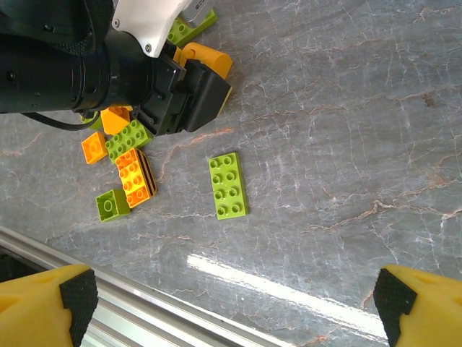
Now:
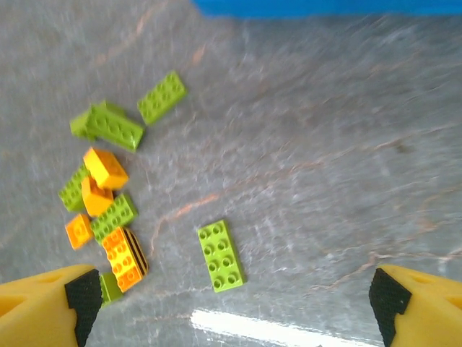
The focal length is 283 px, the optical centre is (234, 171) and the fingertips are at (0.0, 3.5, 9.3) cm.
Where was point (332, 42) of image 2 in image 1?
out of view
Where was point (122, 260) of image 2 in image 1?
[133, 179]
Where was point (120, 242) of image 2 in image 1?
[133, 162]
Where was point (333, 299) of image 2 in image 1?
[329, 240]
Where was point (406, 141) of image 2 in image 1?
[436, 94]
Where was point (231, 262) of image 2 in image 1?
[237, 193]
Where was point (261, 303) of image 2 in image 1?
[260, 235]
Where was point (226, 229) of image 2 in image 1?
[237, 162]
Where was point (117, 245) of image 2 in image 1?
[129, 164]
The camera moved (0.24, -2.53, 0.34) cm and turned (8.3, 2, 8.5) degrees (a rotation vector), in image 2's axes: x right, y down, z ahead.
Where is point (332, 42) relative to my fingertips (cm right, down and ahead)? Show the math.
In image 1: out of view, so can't triangulate
Depth by eye ≈ 26.9 cm
Right of the camera ≈ 9.4 cm
Down from the camera ≈ -12.4 cm
Offset = (right, down, depth) - fingertips = (9.4, -12.4, 26.9) - (0.0, 3.5, 9.3) = (9.4, -15.9, 17.6) cm
Between the fingers? no
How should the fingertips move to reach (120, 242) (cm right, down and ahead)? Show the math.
In image 1: (133, 162)
Lens distortion: small
Corrected for the turn = (133, 162) rotated by (-8.3, -2, -8.5) degrees = (124, 219)
Parallax in y = 219 - 242 = -23 px
Pixels from centre = 219 - 171 = 48 px
Depth = (focal length · move down - pixels from centre · move ahead) / parallax = (283 · (-2.53) - 48 · 0.34) / (-23) = (-715.99 - 16.32) / (-23) = -732.31 / (-23) = 31.8 cm
Right of the camera = (x - centre x) · depth / focal length = (120 - 234) · 31.8 / 283 = -12.8 cm
Down from the camera = (y - centre y) · depth / focal length = (242 - 171) · 31.8 / 283 = 8.0 cm
Offset = (right, down, depth) - fingertips = (-12.8, 8.0, 31.8) - (0.0, 3.5, 9.3) = (-12.8, 4.5, 22.5) cm
Between the fingers? no
